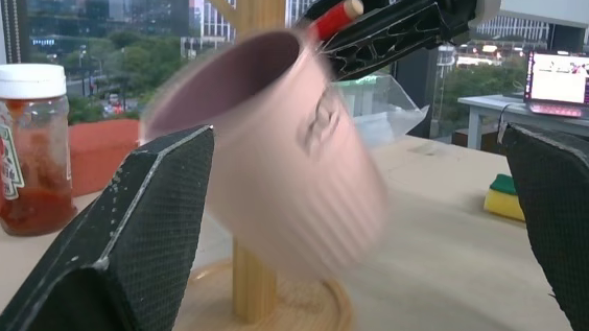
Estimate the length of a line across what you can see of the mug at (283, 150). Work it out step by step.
Physical span ≈ 12.6 cm
Opposite edges: (196, 62), (374, 242)
Apparent span = sqrt((374 - 196)^2 + (242 - 62)^2) = 253 px
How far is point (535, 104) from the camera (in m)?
1.360
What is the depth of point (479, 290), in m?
0.311
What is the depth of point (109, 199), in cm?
6.4
